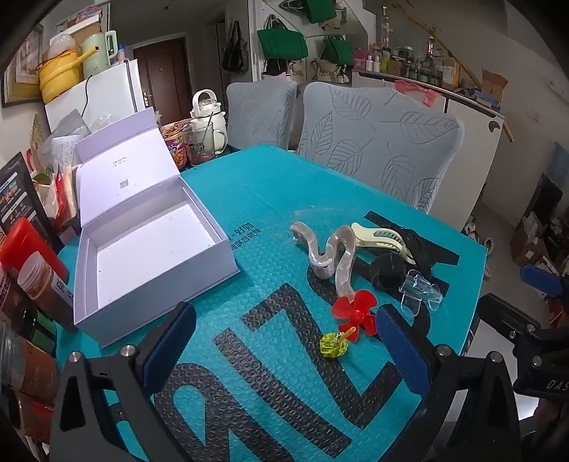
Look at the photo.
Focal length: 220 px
Give me the range from the camera to the propeller seen at (352, 313).
(A) 135 millimetres
(B) 196 millimetres
(C) 284 millimetres
(D) 412 millimetres
B
Please tell me the depth of the bench seen at (270, 185) as seen from the camera.
(A) 1251 millimetres
(B) 413 millimetres
(C) 719 millimetres
(D) 2178 millimetres
B
Estimate the distance between the camera and the open box seen at (157, 249).
(A) 528 millimetres
(B) 301 millimetres
B
Guess how far the surface at (216, 174) is from the lens.
(A) 948 millimetres
(B) 450 millimetres
B
What's the depth to the surface at (194, 64)?
(A) 2448 millimetres
(B) 10504 millimetres
(C) 3978 millimetres
(D) 6464 millimetres
A
Tell me how far it is between the propeller seen at (352, 313) and the bench seen at (270, 185).
(A) 62 millimetres
(B) 295 millimetres
(C) 135 millimetres
B
Is the surface at (291, 69) farther from the camera than the surface at (370, 415), or is it the other way around?
(A) the surface at (370, 415)
(B) the surface at (291, 69)
B
